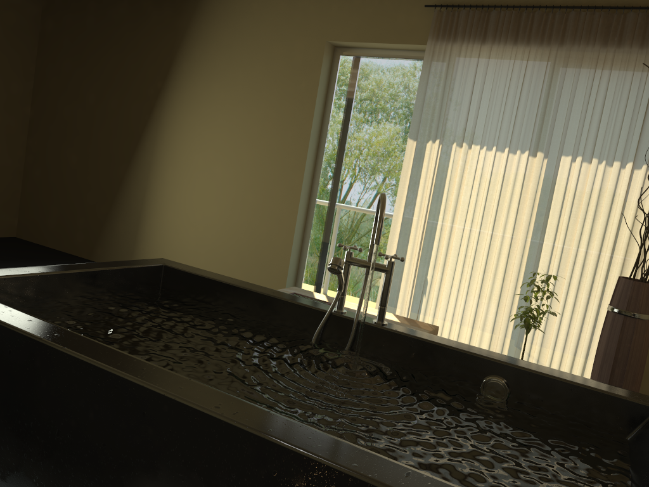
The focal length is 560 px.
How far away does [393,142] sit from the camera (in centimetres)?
445

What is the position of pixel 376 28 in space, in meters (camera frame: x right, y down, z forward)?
(0.40, -1.58, 4.32)

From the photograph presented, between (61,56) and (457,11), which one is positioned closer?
(457,11)

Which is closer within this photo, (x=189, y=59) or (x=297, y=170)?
(x=297, y=170)

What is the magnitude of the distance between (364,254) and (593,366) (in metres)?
2.00

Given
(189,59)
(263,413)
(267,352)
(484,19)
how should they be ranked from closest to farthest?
(263,413), (267,352), (484,19), (189,59)

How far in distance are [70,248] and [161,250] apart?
1.27m

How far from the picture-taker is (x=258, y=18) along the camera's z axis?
15.8 feet

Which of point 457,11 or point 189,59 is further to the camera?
point 189,59

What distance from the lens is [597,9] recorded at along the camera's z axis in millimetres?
3620

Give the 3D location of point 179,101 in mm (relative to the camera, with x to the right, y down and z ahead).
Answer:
(-1347, -1244, 5227)

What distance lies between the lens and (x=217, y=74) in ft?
16.5

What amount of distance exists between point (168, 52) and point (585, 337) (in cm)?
428

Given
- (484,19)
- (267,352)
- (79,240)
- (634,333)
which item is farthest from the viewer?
(79,240)

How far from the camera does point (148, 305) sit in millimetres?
2124

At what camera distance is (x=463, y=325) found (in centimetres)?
399

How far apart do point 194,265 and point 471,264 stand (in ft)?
8.31

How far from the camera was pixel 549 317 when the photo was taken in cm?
373

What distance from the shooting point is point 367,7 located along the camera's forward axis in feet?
14.3

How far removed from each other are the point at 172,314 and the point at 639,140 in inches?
118

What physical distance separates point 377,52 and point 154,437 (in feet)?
12.9

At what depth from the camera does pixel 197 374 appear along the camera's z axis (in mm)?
1541

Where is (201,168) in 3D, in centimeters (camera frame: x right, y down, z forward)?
(-112, -61, 511)
